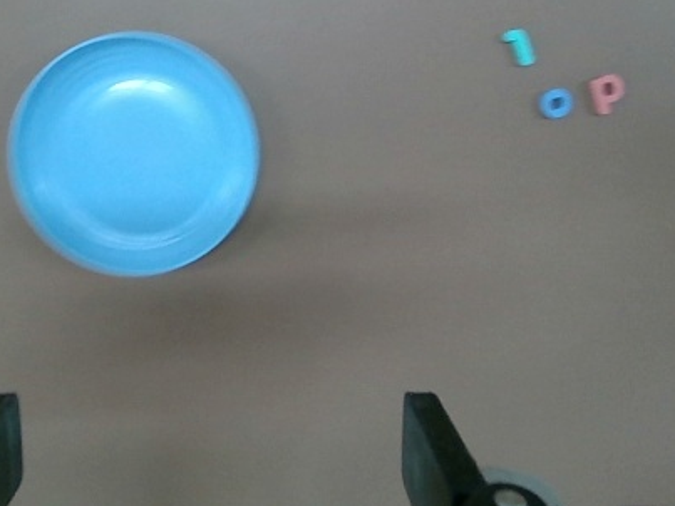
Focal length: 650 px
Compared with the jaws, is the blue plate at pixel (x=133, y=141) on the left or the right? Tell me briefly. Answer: Measured against the claw, the blue plate at pixel (x=133, y=141) lies left.
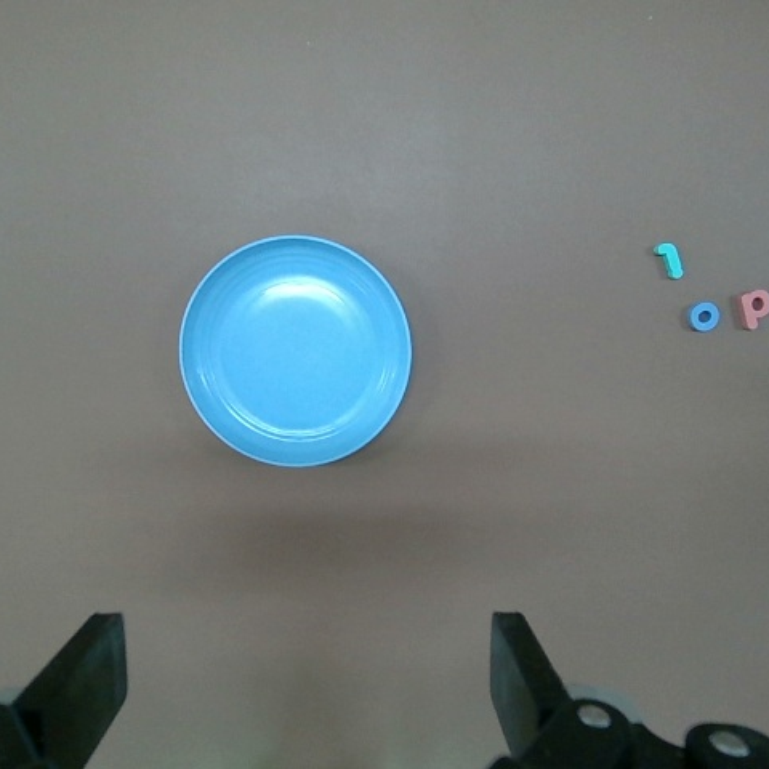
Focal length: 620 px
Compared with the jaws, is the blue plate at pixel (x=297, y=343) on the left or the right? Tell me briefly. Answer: Measured against the claw, the blue plate at pixel (x=297, y=343) lies left.
